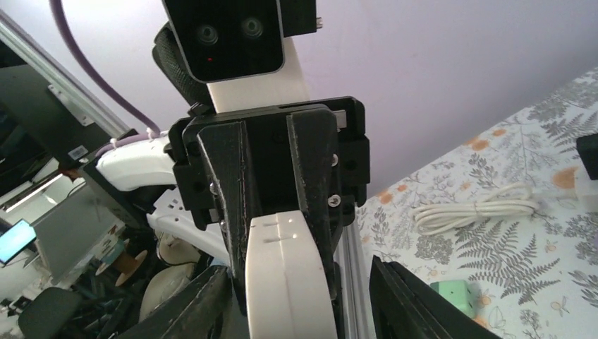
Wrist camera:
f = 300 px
Between the spot at pixel (264, 282) and the spot at pixel (227, 276), how much farther out is the latter? No need to be exact. Answer in a sentence.
From the viewpoint, the spot at pixel (227, 276) is farther than the spot at pixel (264, 282) by approximately 1 inch.
Between the spot at pixel (218, 32) and the spot at pixel (452, 263), how much farther out is the latter? No need to be exact. Answer in a sentence.
From the viewpoint, the spot at pixel (452, 263) is farther than the spot at pixel (218, 32) by approximately 12 inches.
Between the spot at pixel (305, 90) and the spot at pixel (493, 290), how much farther out is the latter? No need to be exact. Answer in a sentence.
From the viewpoint, the spot at pixel (493, 290) is farther than the spot at pixel (305, 90) by approximately 8 inches.
Could you estimate how far the spot at pixel (403, 210) is from the camera? No need to be exact. Answer in a sentence.
From where the picture was taken, the spot at pixel (403, 210) is about 23 inches away.
How far are the spot at pixel (218, 32) and the spot at pixel (264, 282) from each other? No need to be exact. Answer in a sentence.
The spot at pixel (218, 32) and the spot at pixel (264, 282) sit about 4 inches from each other.
